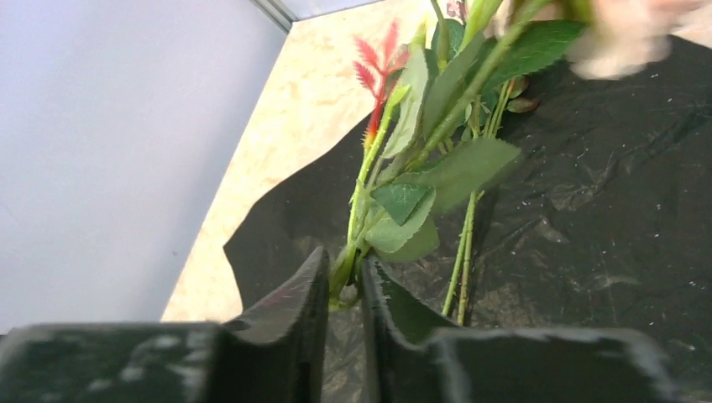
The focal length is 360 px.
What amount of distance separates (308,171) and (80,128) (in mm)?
356

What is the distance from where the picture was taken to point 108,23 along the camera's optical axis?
54.6 cm

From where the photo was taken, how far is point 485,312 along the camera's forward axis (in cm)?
31.8

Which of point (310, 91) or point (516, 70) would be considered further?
point (310, 91)

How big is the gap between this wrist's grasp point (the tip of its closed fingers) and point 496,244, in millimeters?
228

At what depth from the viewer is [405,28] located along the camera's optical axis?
52.2 cm

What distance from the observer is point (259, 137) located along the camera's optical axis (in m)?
0.642

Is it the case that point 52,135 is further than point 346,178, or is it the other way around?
point 52,135

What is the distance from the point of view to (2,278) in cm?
51.0

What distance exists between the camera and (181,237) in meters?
0.681

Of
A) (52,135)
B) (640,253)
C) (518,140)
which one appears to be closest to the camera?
(640,253)

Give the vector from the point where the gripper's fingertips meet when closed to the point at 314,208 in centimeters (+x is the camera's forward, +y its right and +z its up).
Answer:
(34.0, -5.2, 1.4)

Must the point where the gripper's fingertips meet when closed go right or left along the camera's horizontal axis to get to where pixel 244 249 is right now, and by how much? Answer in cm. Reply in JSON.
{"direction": "left", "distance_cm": 16.5}

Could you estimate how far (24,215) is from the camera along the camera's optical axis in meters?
0.515

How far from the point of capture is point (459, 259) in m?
0.336

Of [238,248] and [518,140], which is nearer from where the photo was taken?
[518,140]

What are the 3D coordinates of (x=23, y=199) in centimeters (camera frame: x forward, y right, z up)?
(51.0, -47.4, 0.7)

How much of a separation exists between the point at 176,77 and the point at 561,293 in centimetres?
65.5

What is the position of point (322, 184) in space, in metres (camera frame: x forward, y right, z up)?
(0.497, -0.046, 0.027)

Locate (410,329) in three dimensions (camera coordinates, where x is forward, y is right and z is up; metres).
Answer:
(0.070, 0.010, -0.024)

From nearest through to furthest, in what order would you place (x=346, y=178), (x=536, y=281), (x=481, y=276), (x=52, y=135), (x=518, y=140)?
1. (x=536, y=281)
2. (x=481, y=276)
3. (x=518, y=140)
4. (x=346, y=178)
5. (x=52, y=135)

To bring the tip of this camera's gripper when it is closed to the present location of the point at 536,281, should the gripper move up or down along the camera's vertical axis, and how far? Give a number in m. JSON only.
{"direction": "down", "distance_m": 0.045}

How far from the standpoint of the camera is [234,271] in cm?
54.7

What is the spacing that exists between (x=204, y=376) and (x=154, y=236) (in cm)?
71.0

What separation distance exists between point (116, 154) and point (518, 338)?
688 mm

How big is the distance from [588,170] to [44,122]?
68.2 cm

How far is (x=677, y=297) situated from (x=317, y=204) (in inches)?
14.54
